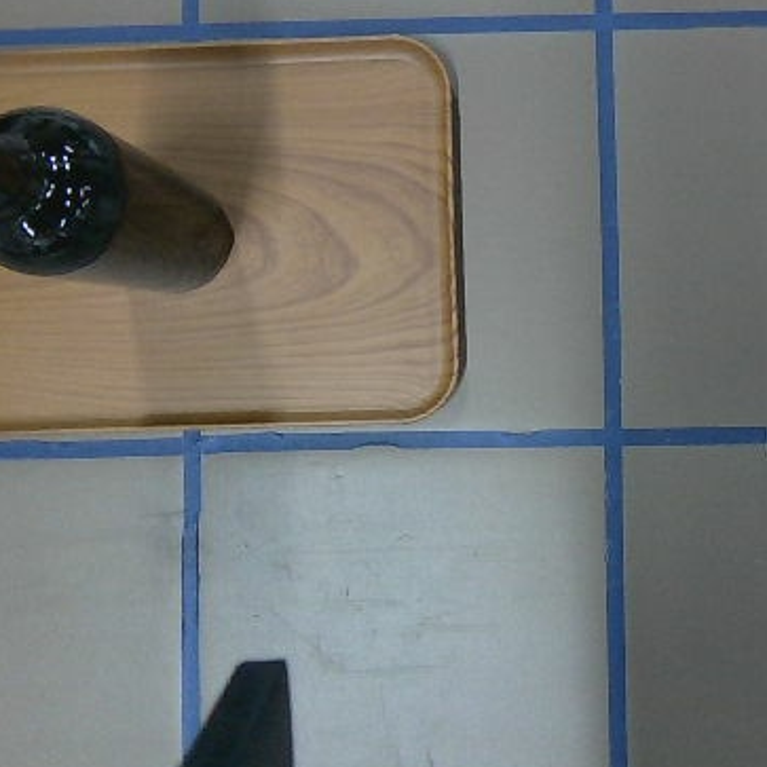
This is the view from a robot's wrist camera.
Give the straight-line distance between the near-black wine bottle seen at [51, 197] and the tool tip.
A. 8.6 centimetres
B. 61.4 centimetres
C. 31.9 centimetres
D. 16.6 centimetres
C.

